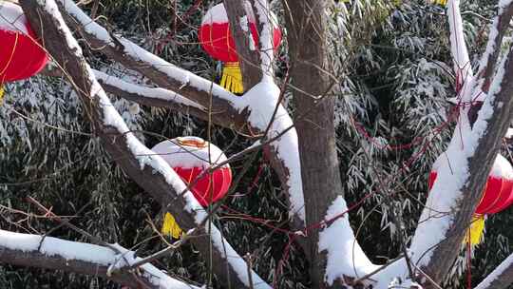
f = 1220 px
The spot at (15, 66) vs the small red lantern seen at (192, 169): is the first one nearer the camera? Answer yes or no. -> Yes
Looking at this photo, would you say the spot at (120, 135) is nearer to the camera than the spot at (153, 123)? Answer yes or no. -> Yes
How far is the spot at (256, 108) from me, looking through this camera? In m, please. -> Somewhere near 4.83 m.
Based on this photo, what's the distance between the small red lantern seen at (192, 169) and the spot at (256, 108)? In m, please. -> Around 0.39 m.
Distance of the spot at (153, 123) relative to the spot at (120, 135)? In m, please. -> About 2.64 m apart.
